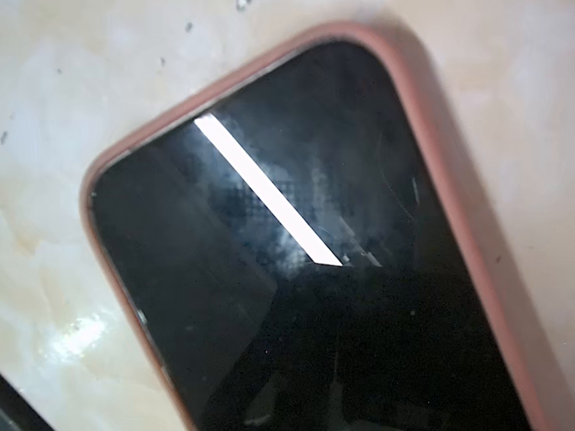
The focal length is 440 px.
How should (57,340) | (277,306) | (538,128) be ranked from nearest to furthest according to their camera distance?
(538,128) → (277,306) → (57,340)

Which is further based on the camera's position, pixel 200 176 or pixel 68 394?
pixel 68 394

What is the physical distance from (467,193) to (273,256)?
0.04m

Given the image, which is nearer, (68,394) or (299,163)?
(299,163)

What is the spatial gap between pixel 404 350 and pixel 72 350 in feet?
0.29

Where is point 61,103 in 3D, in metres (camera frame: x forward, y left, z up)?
(0.113, 0.048, 0.023)

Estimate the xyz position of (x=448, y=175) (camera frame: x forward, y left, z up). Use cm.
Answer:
(8.1, -3.1, 0.7)

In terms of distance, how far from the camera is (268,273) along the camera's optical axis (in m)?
0.09

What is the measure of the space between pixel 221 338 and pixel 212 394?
1.4 cm

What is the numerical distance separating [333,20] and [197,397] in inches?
3.24

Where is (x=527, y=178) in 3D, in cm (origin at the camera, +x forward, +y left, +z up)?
(7.6, -4.5, 0.7)

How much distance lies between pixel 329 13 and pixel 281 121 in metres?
0.02

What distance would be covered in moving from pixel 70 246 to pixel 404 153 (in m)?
0.09

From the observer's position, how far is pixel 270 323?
9.6cm

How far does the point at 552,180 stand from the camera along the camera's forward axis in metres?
0.07

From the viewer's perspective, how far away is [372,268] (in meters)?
0.08

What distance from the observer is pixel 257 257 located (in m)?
0.09

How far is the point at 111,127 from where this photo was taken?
0.11m

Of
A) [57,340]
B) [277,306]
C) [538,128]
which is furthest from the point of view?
[57,340]

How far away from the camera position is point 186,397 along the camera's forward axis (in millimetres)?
109

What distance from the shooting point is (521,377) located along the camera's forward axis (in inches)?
3.09

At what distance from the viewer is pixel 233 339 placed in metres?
0.10
